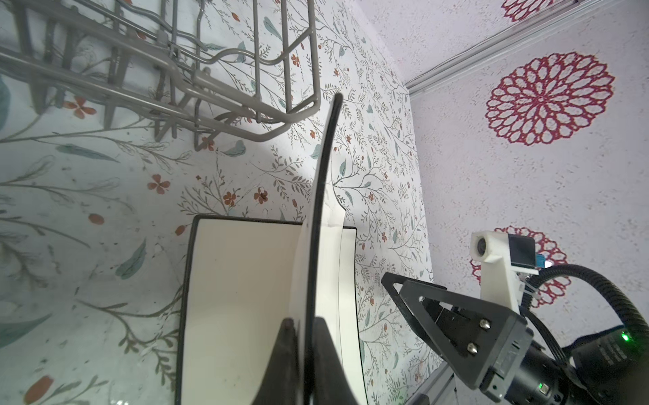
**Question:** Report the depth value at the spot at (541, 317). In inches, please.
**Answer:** Roughly 19.3 inches

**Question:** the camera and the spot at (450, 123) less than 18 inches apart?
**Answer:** No

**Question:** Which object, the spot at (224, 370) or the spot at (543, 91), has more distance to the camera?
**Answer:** The spot at (543, 91)

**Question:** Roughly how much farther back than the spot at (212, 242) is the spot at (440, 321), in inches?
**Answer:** Roughly 1.7 inches

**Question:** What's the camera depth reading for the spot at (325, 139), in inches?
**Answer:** Roughly 3.9 inches

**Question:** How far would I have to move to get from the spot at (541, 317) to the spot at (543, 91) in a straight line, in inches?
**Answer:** Roughly 19.2 inches

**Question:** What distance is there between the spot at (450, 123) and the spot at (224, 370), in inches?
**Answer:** Roughly 30.7 inches

